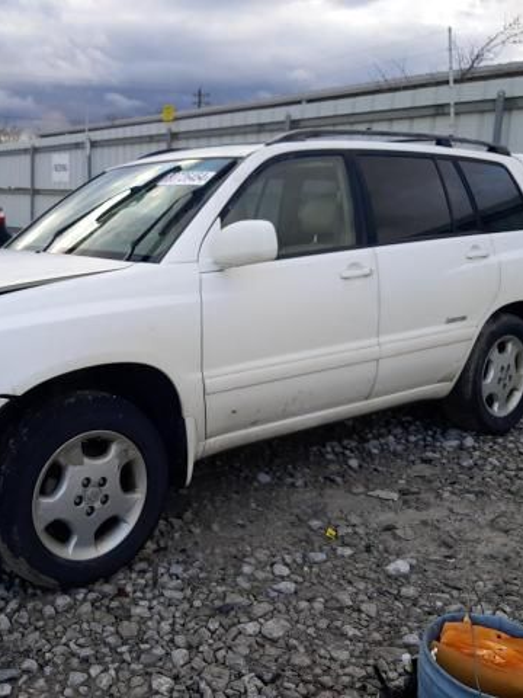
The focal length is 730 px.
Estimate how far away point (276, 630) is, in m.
2.62
